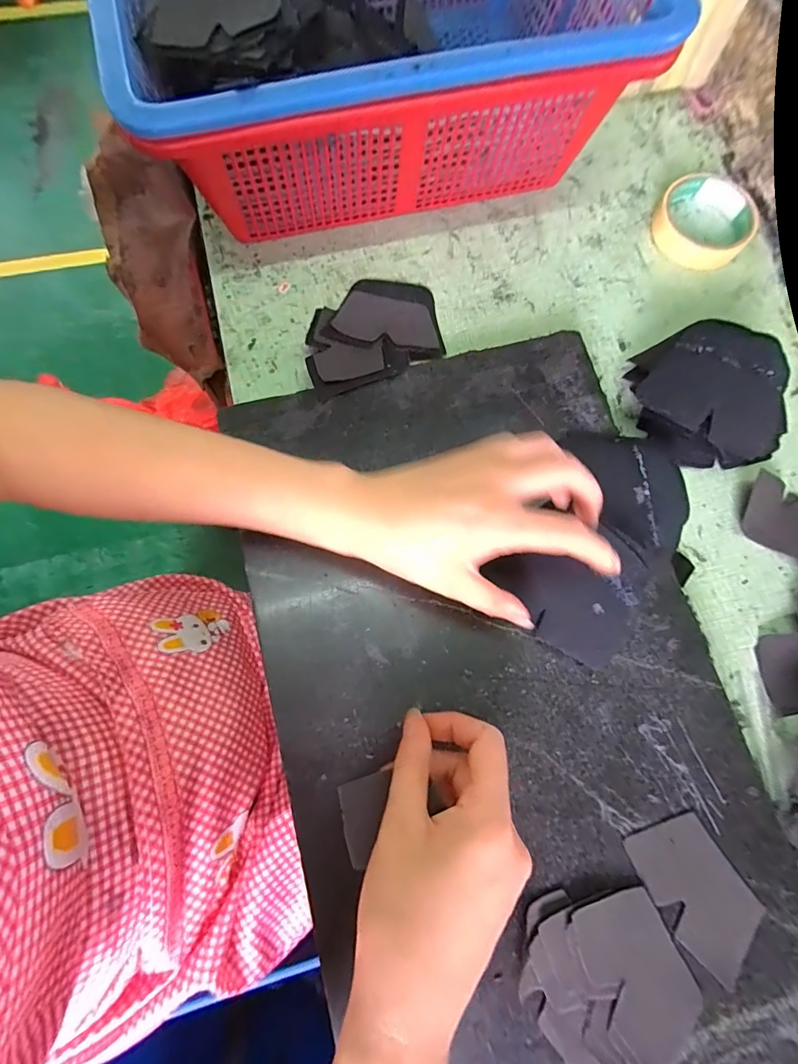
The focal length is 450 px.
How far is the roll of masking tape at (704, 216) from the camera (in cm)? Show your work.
Edges: (650, 222), (759, 222)
Physical size ≈ 10.1 cm
Size in the image = 759 − 650 = 109 px
Distance = focal length × physical size / size in the image = 450 × 10.1 / 109 = 41.7 cm
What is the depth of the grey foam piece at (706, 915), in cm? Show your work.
Edges: (625, 838), (734, 986)
Physical size ≈ 11.4 cm
Size in the image = √((734 − 625)² + (986 − 838)²) = 184 px
Distance = focal length × physical size / size in the image = 450 × 11.4 / 184 = 27.9 cm
